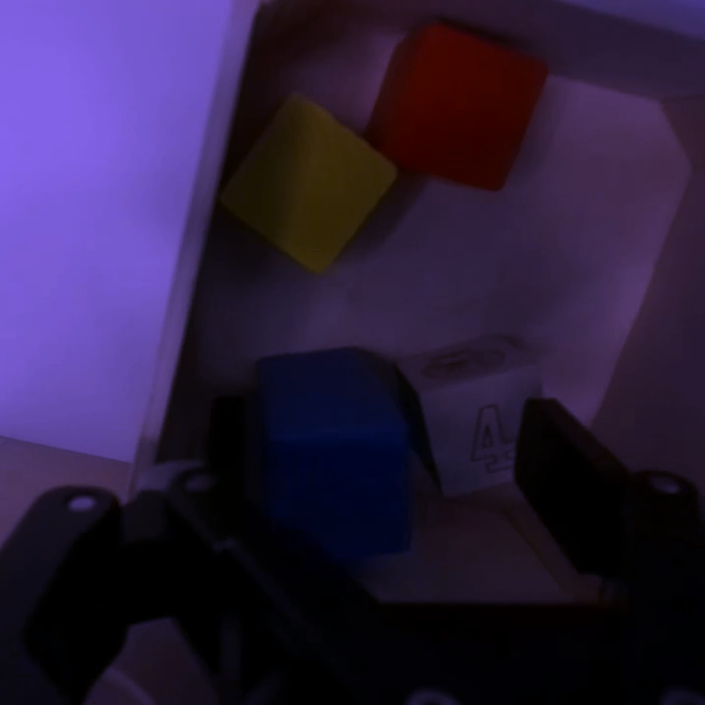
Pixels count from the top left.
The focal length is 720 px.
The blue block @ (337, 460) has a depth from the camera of 15 cm.
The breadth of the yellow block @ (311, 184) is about 3 cm.
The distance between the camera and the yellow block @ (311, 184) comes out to 16 cm.
